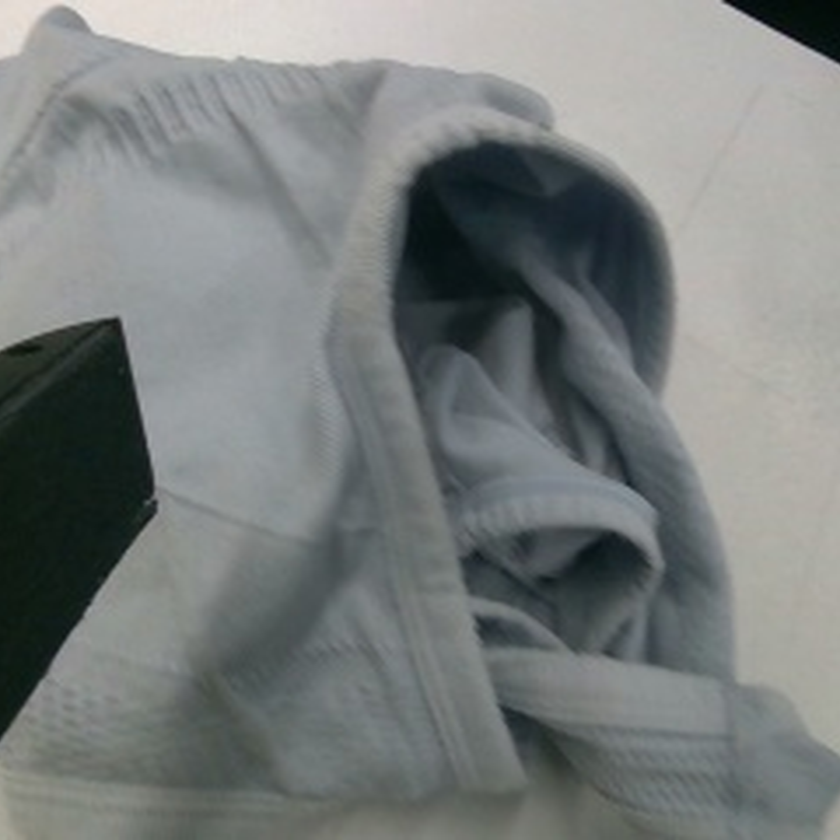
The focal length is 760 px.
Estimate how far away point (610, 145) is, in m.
0.34
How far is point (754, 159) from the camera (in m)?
0.36
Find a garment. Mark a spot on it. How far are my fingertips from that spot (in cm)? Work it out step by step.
Where the fingertips would meet: at (502, 387), depth ≈ 10.8 cm
Garment: at (411, 610), depth ≈ 15.6 cm
Ahead = object depth − fingertip depth = 15.6 − 10.8 = 4.8 cm
Right of the fingertips ≈ -1.7 cm
Down from the fingertips ≈ 4.4 cm
Distance = √(ahead² + right² + down²) = √(4.8² + (-1.7)² + 4.4²) = 6.7 cm
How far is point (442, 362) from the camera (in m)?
0.21
